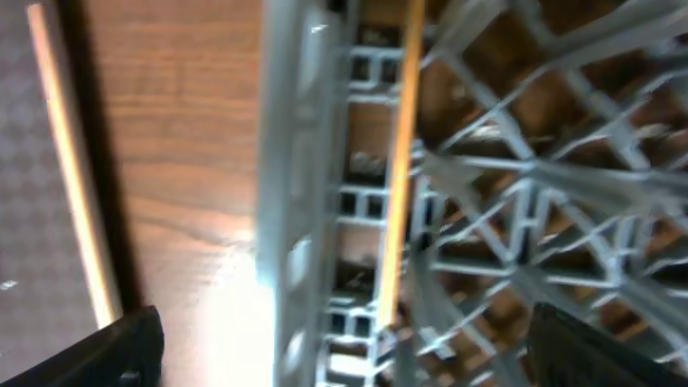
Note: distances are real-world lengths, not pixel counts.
how far apart the spot at (414, 200) and the spot at (49, 132)
A rough figure will do. Spell it out.
Twenty-one centimetres
how far apart the spot at (42, 18) and the spot at (576, 78)
A rough figure will do. Spell it out.
Twenty-eight centimetres
how far apart the spot at (108, 191) and the spot at (271, 80)
A rough figure will do. Spell it out.
Seventeen centimetres
Which one's further back, the spot at (271, 80) or the spot at (576, 78)?
The spot at (576, 78)
Is the camera more than 13 centimetres away from the spot at (49, 132)? Yes or no?
Yes
Estimate depth: the spot at (108, 120). A rough figure will do. Spell it out.
Twenty-two centimetres
